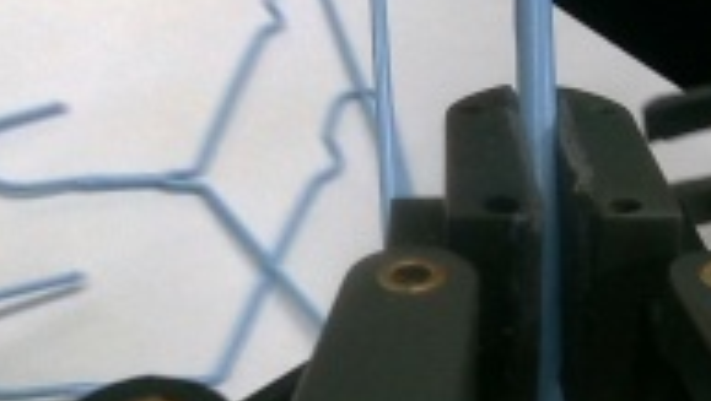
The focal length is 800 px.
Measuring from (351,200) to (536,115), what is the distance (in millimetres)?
310

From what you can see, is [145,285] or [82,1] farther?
[82,1]

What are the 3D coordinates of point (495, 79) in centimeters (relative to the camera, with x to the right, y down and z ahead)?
(9.3, -8.0, 52.3)

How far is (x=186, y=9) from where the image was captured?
1.628 feet

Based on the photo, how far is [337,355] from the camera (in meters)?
0.068

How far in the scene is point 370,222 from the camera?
40.8 centimetres

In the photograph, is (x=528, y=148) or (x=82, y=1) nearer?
(x=528, y=148)

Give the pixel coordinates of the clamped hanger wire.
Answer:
(536, 9)

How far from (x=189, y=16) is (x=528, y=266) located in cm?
43.7

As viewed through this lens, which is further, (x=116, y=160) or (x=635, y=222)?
(x=116, y=160)

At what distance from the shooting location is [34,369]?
0.317 meters

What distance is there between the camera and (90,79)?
0.435m

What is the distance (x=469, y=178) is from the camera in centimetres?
9.5

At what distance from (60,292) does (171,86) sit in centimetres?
14.3

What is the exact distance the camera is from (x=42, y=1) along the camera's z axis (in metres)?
0.470

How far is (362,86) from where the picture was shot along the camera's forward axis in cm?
48.3

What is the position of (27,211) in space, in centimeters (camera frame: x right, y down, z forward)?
(-13.9, 0.5, 36.9)

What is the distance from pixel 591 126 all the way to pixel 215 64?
0.384 meters
